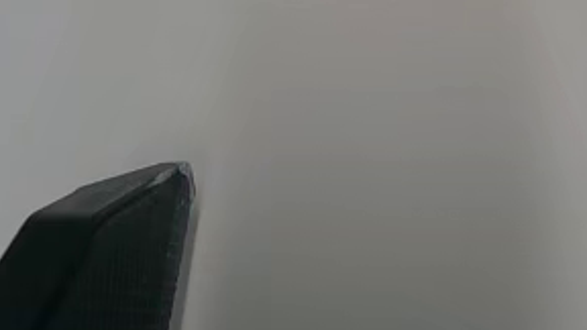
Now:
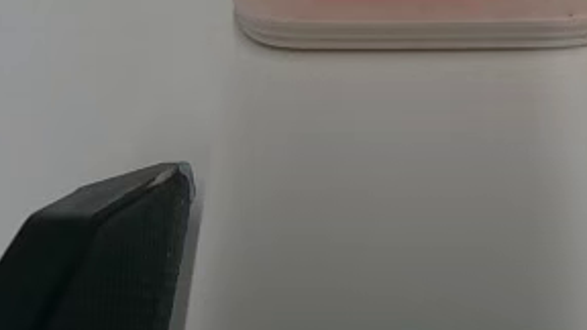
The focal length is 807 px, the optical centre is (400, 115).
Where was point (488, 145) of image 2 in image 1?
[413, 40]
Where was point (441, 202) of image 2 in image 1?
[361, 83]
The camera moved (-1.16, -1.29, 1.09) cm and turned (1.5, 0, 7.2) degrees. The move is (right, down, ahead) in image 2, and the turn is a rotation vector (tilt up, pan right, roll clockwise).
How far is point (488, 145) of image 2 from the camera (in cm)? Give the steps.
Same point in image 1: (413, 40)
Lens distortion: small
With the camera's turn undone = (413, 40) rotated by (-1.5, 0, -7.2) degrees = (405, 60)
Parallax in y = 60 - 145 = -85 px
Pixels from centre = 60 - 115 = -55 px
Depth = (focal length * move down - pixels from centre * move ahead) / parallax = (807 * (-1.29) - (-55) * 1.09) / (-85) = (-1041.03 - (-59.95)) / (-85) = -981.08 / (-85) = 11.5 cm
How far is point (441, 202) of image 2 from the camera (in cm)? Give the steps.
Same point in image 1: (361, 83)
Lens distortion: small
With the camera's turn undone = (361, 83) rotated by (-1.5, 0, -7.2) degrees = (359, 109)
Parallax in y = 109 - 202 = -93 px
Pixels from centre = 109 - 115 = -6 px
Depth = (focal length * move down - pixels from centre * move ahead) / parallax = (807 * (-1.29) - (-6) * 1.09) / (-93) = (-1041.03 - (-6.54)) / (-93) = -1034.49 / (-93) = 11.1 cm
